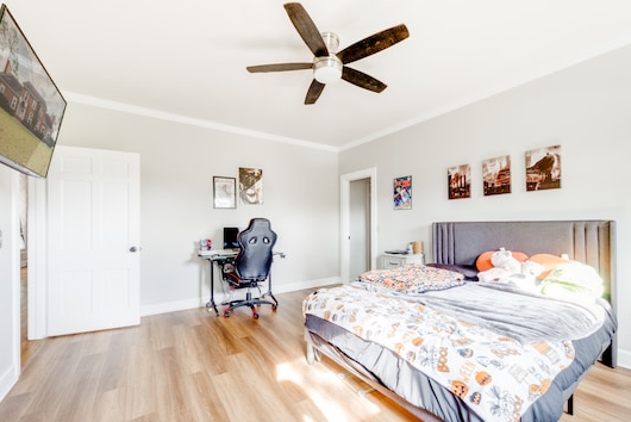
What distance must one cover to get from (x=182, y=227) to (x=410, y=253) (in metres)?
3.13

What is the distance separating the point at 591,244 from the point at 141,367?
390 centimetres

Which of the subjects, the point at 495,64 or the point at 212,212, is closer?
the point at 495,64

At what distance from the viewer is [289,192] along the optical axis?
4.86 meters

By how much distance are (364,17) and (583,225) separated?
8.23ft

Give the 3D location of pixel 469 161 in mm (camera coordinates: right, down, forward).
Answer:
(1832, -589, 3272)

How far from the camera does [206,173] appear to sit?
4.10 meters

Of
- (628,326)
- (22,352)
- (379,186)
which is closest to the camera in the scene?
(628,326)

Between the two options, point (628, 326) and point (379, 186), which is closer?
point (628, 326)

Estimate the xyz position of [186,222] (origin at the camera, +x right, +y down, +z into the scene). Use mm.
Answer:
(-1789, 153, 3945)

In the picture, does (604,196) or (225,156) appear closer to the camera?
(604,196)

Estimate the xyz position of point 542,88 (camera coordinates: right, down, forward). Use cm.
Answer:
(221, -119, 266)

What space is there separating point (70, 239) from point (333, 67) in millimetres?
3266

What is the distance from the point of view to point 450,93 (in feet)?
10.5

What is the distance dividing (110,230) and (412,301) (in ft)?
10.8

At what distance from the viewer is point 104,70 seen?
278 centimetres

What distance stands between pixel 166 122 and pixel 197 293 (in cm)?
239

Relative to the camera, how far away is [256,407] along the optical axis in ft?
6.08

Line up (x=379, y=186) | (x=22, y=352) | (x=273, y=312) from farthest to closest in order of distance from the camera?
(x=379, y=186) > (x=273, y=312) > (x=22, y=352)

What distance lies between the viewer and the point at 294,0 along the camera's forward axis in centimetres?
186

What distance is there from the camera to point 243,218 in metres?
4.36

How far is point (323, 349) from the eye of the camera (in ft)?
7.26

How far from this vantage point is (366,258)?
17.7ft
